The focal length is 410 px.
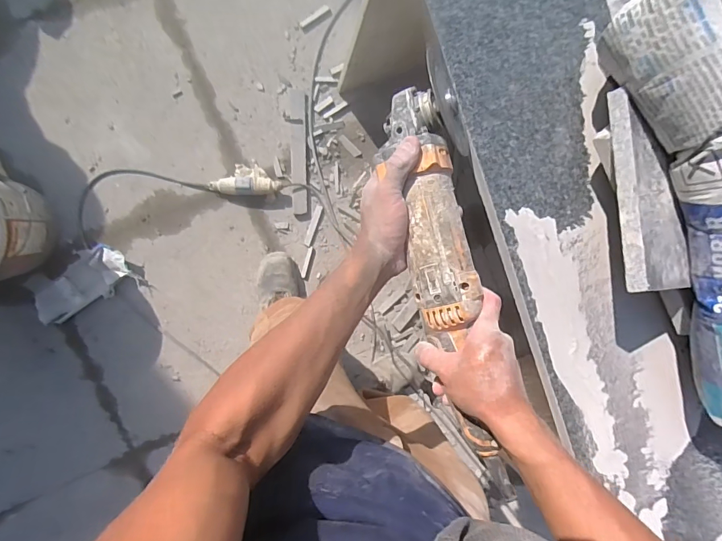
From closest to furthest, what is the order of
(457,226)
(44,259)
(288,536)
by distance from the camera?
(288,536)
(457,226)
(44,259)

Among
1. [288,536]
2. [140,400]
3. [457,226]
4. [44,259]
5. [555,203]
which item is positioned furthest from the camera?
[140,400]

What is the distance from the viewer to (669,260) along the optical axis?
42.8 cm

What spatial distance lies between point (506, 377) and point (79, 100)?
1150 millimetres

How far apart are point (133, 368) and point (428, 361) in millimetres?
1005

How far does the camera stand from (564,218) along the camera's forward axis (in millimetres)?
485

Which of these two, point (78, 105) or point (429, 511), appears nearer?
point (429, 511)

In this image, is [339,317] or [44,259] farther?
[44,259]

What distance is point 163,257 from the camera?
1.083 m

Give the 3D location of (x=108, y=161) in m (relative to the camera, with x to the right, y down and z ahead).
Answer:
(-0.640, -0.277, 1.020)

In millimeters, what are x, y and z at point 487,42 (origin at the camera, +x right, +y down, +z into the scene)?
(136, -247, 453)

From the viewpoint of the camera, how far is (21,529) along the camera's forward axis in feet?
3.734

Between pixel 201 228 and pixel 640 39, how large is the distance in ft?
3.288

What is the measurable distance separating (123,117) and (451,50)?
916 millimetres

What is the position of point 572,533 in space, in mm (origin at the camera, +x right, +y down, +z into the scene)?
(158, 199, 317)

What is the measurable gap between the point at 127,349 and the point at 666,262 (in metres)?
1.175

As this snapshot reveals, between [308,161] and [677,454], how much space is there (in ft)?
3.195

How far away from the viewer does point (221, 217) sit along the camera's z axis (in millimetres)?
1110

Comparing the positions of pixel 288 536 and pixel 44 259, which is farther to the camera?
pixel 44 259

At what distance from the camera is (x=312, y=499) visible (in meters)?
0.379

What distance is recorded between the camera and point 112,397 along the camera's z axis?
3.660ft

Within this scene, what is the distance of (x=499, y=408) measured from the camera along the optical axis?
360 millimetres

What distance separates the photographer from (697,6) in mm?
339
